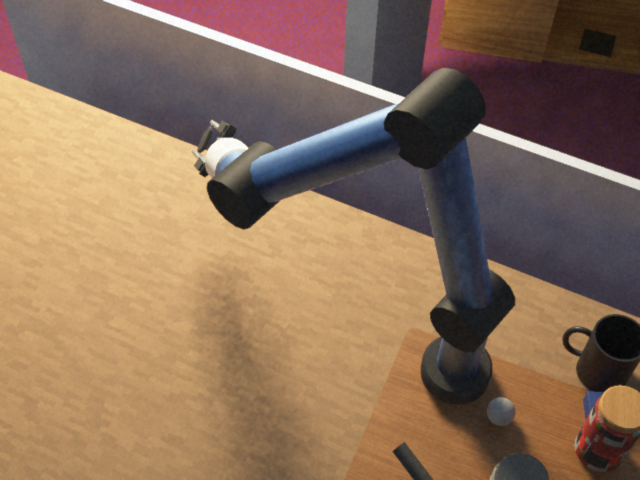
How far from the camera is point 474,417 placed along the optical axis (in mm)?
1467

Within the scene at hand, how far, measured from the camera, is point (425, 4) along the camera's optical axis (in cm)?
252.9

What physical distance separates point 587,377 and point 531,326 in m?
0.129

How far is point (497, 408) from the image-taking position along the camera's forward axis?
1432 mm

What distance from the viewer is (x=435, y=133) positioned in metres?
1.081

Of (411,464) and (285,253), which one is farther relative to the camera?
(285,253)

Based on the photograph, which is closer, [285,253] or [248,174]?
[248,174]

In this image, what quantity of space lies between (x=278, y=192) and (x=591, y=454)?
1.964ft

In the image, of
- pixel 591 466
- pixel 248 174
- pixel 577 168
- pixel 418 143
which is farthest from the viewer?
pixel 577 168

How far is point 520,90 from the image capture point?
9.295ft

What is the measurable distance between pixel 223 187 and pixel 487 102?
169.5 cm

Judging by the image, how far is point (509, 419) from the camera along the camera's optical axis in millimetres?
1433

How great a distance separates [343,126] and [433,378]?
1.547 feet

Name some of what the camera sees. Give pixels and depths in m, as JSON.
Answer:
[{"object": "ball", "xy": [501, 411], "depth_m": 1.429}, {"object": "mug", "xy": [614, 342], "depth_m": 1.507}]

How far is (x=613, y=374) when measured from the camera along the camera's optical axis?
1438 millimetres

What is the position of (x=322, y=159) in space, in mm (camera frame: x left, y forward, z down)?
(-3, 1196, -101)

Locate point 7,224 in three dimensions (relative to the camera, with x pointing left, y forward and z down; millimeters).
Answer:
(547, 1669, -27)

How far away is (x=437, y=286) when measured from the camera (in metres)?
1.606
